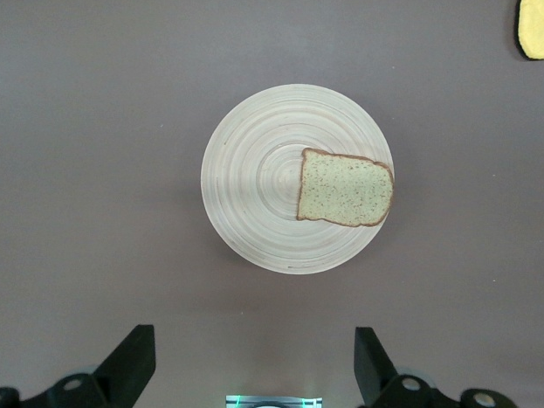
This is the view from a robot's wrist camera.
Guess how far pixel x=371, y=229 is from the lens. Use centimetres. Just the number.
53.0
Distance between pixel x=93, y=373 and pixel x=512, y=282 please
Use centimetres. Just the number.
68.7
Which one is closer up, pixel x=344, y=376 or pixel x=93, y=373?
pixel x=93, y=373
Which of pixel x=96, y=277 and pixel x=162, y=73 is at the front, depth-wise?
pixel x=162, y=73
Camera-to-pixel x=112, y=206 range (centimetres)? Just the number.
58.3
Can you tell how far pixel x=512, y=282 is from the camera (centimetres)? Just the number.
59.1
